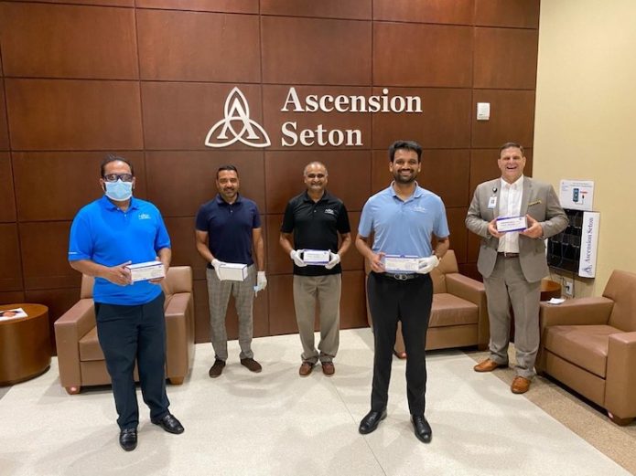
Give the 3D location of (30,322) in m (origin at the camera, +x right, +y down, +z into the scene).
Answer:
(-2.26, 0.66, 3.79)

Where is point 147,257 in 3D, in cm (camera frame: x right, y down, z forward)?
(-99, 11, 280)

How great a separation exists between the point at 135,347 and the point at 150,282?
0.42 m

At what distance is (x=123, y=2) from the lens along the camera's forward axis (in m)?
4.11

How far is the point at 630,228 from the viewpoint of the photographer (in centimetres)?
391

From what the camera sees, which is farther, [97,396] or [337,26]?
[337,26]

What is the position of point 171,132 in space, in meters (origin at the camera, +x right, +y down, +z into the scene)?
(-1.32, -0.95, 4.34)

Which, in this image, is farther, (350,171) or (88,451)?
(350,171)

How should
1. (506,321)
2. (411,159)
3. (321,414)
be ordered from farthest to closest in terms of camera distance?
(506,321)
(321,414)
(411,159)

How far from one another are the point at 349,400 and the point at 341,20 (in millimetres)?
3396

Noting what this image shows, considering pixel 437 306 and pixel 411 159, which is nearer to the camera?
pixel 411 159

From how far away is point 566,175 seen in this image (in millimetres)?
4603

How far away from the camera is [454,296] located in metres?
4.56

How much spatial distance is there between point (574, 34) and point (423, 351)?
3.48 m

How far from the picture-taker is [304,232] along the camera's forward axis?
3725mm

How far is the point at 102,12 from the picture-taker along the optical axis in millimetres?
4092

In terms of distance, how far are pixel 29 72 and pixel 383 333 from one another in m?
3.62

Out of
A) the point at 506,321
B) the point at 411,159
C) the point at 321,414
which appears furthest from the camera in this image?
the point at 506,321

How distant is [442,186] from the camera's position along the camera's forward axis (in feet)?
16.3

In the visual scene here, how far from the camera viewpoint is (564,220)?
3.48 metres

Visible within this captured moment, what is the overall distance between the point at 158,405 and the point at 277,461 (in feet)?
2.85

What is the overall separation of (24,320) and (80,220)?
1649 mm

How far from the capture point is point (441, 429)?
303cm
